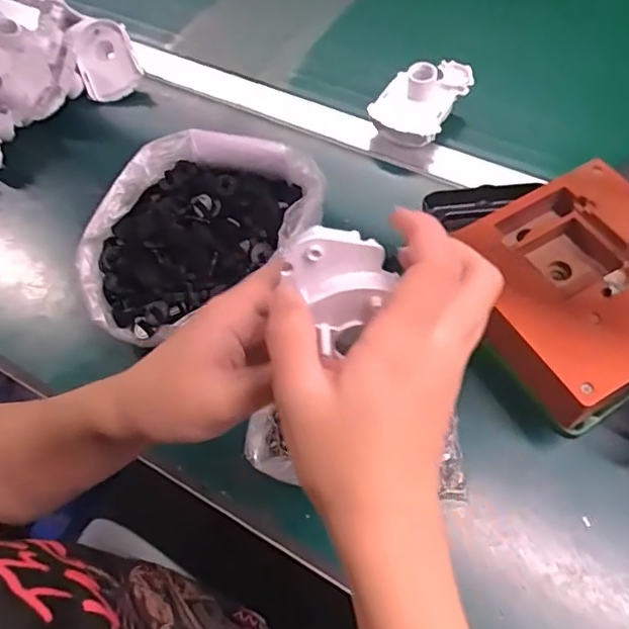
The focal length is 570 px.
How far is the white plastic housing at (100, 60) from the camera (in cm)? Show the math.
Endpoints: (86, 17), (118, 100)
True size ≈ 10.0 cm
Size in the image = √((118 − 86)² + (100 − 17)²) = 89 px
Depth = focal length × true size ÷ size in the image = 570 × 10.0 ÷ 89 = 64.0 cm
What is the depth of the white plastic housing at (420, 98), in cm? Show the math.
Endpoints: (457, 61), (387, 138)
True size ≈ 10.2 cm
Size in the image = √((457 − 387)² + (138 − 61)²) = 104 px
Depth = focal length × true size ÷ size in the image = 570 × 10.2 ÷ 104 = 55.9 cm
